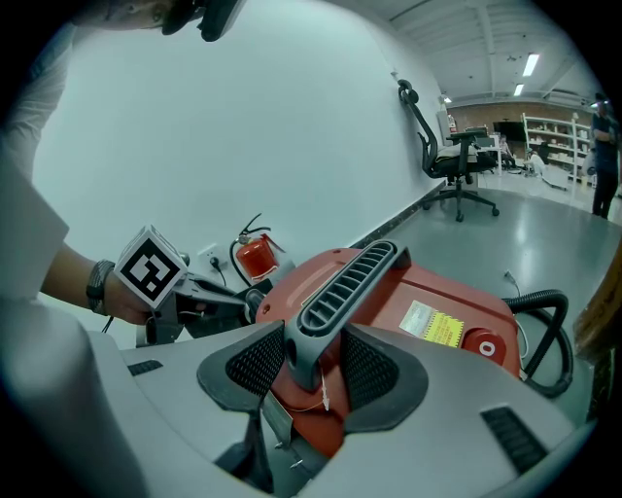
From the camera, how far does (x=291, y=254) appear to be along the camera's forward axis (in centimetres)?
71.0

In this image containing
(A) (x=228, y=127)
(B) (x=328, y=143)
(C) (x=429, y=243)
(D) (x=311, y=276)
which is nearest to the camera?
(D) (x=311, y=276)

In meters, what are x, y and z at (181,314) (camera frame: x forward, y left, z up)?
(0.150, 0.178, -0.087)

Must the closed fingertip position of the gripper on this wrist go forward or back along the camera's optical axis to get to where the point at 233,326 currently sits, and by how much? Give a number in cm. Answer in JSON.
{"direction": "forward", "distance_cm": 11.2}

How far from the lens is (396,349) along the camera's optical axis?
2.41 inches

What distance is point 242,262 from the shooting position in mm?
495

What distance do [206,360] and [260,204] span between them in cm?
60.6

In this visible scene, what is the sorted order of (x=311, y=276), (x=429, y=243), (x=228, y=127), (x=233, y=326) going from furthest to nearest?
(x=429, y=243), (x=228, y=127), (x=233, y=326), (x=311, y=276)

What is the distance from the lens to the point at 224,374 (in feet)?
0.149

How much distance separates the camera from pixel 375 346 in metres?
0.067

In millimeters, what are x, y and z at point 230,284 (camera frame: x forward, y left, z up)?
(584, 356, -149)

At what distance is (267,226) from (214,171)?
12.16 inches

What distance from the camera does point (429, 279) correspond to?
0.381ft

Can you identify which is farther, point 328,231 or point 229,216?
point 328,231

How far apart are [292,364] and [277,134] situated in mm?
739

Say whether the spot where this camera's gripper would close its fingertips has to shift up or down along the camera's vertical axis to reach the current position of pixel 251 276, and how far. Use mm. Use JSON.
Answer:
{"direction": "down", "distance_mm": 45}

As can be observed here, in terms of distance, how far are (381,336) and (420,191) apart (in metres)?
1.624

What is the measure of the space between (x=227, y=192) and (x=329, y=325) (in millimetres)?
604

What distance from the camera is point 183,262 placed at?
144mm

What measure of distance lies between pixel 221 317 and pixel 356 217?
82.9 cm

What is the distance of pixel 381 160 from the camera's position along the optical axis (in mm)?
843

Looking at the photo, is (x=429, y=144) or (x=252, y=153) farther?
(x=429, y=144)

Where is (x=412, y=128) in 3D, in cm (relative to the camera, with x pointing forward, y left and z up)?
(94.7, -90.6, 110.2)

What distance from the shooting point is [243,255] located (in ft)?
1.589

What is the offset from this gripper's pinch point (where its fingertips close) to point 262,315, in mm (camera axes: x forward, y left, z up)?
(36, 45, -15)

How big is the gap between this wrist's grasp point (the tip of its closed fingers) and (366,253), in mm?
72

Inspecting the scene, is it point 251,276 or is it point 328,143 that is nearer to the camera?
point 251,276
